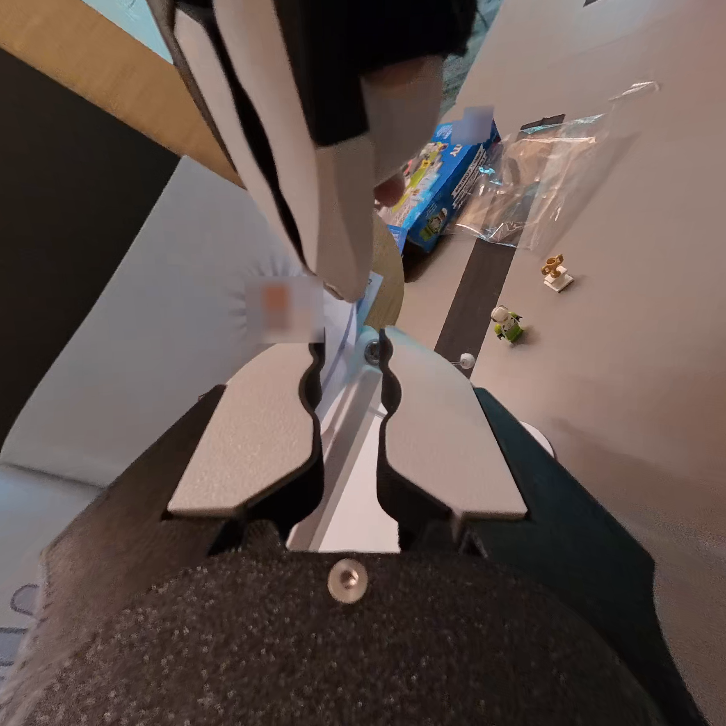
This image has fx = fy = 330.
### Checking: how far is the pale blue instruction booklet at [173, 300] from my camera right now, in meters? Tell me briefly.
In camera coordinates, the pale blue instruction booklet at [173, 300] has a depth of 0.133 meters.

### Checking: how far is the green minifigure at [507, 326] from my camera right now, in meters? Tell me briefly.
In camera coordinates, the green minifigure at [507, 326] has a depth of 0.284 meters.

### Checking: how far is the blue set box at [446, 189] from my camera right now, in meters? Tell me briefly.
In camera coordinates, the blue set box at [446, 189] has a depth of 0.370 meters.

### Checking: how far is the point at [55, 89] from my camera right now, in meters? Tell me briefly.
In camera coordinates, the point at [55, 89] has a depth of 0.120 meters.

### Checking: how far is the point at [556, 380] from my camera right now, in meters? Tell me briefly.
In camera coordinates, the point at [556, 380] has a depth of 0.267 meters.

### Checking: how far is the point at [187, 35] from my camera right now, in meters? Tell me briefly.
In camera coordinates, the point at [187, 35] has a depth of 0.088 meters.

